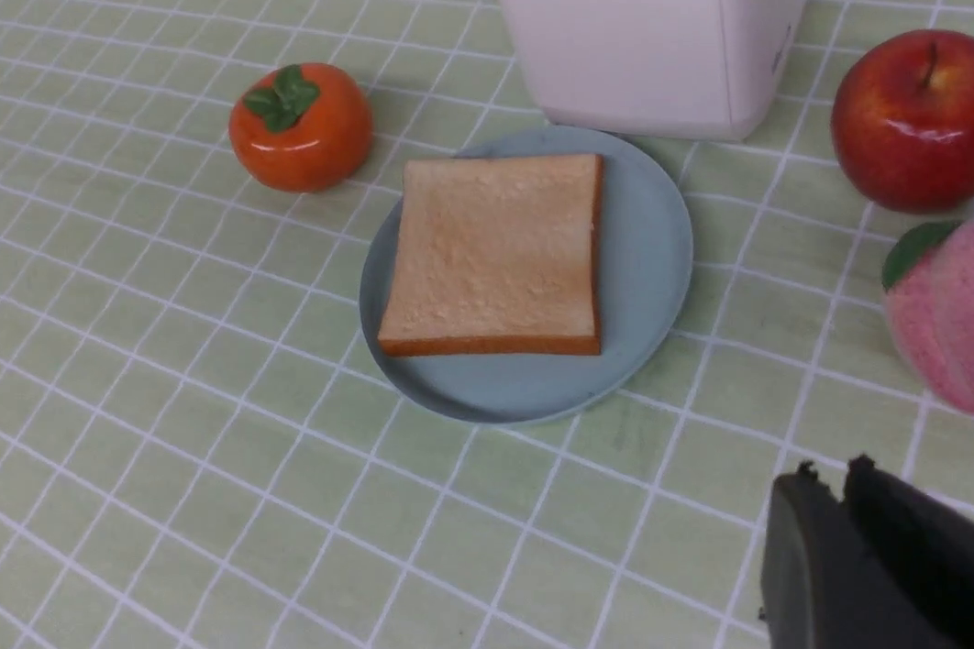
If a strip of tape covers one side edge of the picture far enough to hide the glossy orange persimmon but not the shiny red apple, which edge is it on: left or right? Left
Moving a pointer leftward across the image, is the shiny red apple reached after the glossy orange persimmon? No
